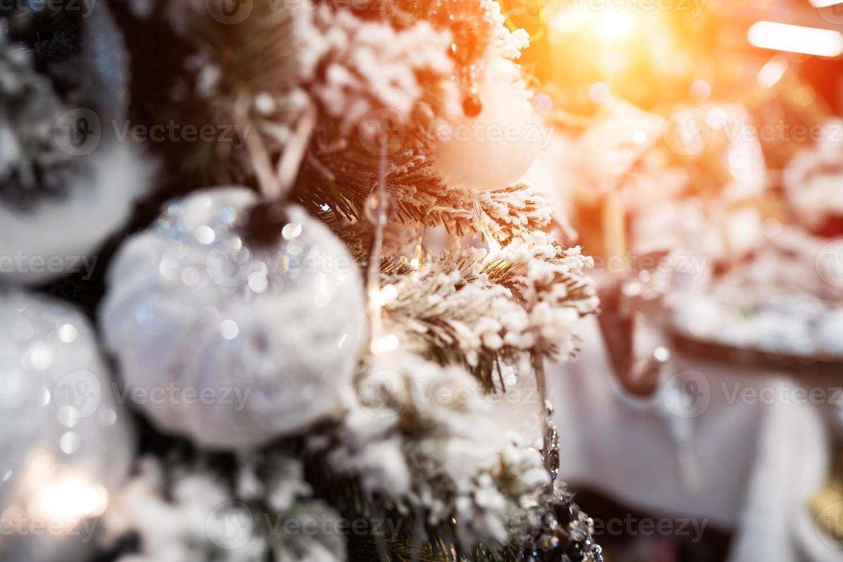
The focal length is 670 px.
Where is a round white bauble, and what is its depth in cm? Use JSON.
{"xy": [233, 321], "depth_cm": 23.2}
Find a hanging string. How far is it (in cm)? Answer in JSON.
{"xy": [376, 249], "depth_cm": 29.7}
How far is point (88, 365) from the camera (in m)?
0.25
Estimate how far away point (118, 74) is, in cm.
25.8
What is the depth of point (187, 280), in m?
0.24
